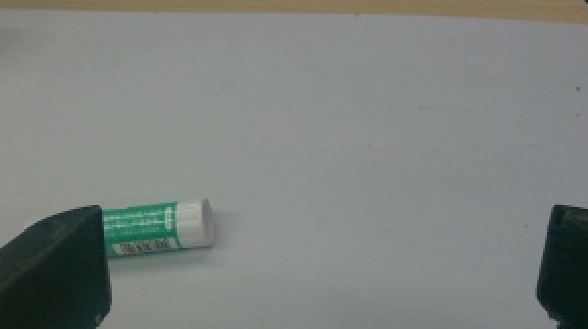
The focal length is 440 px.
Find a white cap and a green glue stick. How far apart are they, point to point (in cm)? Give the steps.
White cap: pixel (196, 228), depth ≈ 22.3 cm
Green glue stick: pixel (147, 228), depth ≈ 22.3 cm
Gap in the image plane ≈ 2.5 cm
Depth gap = 22.3 - 22.3 = 0.0 cm
Total distance = sqrt(gap in the image plane^2 + depth gap^2) = sqrt(2.5^2 + 0.0^2) = 2.5 cm
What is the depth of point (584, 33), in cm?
32.7
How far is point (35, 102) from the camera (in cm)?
35.3
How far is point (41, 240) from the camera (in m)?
0.071
